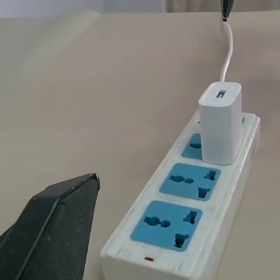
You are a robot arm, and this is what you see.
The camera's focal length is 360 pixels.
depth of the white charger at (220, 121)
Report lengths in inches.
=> 9.0 inches
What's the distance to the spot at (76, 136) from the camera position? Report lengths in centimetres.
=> 37.6 centimetres
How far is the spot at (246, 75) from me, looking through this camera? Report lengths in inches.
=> 17.6 inches
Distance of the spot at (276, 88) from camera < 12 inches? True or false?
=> false
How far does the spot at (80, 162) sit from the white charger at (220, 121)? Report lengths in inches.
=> 6.1 inches
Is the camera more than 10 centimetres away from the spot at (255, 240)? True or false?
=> true
